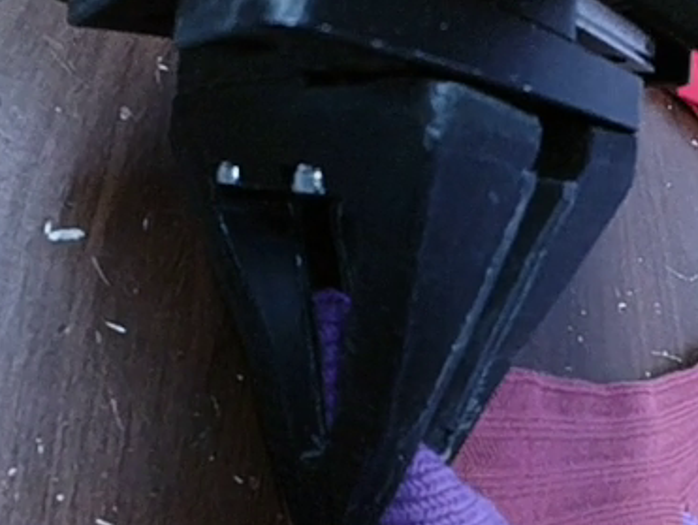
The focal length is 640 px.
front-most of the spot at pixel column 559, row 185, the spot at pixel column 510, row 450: The spot at pixel column 559, row 185.
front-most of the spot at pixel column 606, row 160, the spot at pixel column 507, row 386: The spot at pixel column 606, row 160.
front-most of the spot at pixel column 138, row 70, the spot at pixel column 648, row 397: The spot at pixel column 138, row 70.
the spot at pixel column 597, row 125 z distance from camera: 8.6 centimetres.
